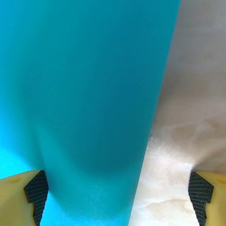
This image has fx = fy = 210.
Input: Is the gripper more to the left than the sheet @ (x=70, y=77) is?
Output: No
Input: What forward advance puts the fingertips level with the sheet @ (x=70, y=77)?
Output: 0.007 m
